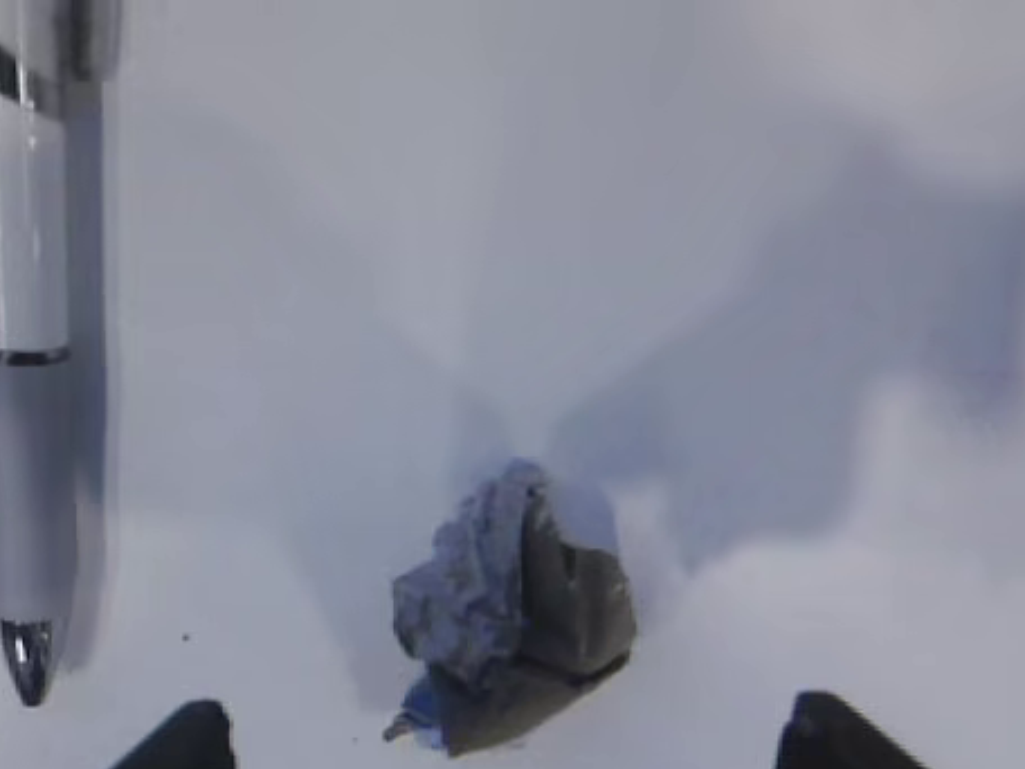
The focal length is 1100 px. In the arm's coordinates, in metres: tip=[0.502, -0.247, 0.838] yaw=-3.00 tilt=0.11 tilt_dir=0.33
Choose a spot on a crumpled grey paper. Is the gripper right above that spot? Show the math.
Crumpled grey paper: at (509, 605)
Where the gripper would land: (512, 624)
Offset right in the picture ≈ -0.001 m
Offset up in the picture ≈ 0.001 m
Picture right, in the arm's axes = (cos(yaw), sin(yaw)) = (cos(-3.00), sin(-3.00)) = (-0.990, -0.141)
Picture up, in the arm's axes = (-sin(yaw), cos(yaw)) = (0.141, -0.990)
Move = offset right * picture right + offset up * picture up = -0.001 * (-0.990, -0.141) + 0.001 * (0.141, -0.990) = (0.001, -0.001) m
Goal = tip + move = (0.502, -0.247) + (0.001, -0.001) = (0.503, -0.248) m
Length of the move = sqrt(0.001^2 + (-0.001)^2) = 0.001 m
Lined up (within 0.02 m)? 0.001 < 0.02, so yes
